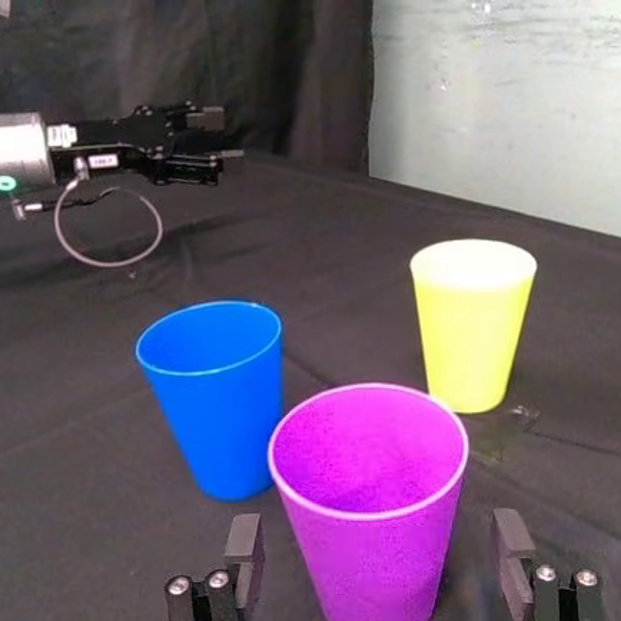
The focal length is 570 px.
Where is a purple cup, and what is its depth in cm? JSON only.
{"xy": [368, 458], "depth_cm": 22.0}
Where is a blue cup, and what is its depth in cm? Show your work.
Pixel: (212, 357)
Opposite edges: (209, 302), (209, 495)
Span in pixels = 495 − 302 = 193 px
Actual span ≈ 9.3 cm
Depth = focal length × actual span / span in pixels = 570 × 9.3 / 193 = 27.5 cm
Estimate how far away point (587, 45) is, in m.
0.719
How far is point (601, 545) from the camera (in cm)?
23.5
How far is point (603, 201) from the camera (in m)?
0.781
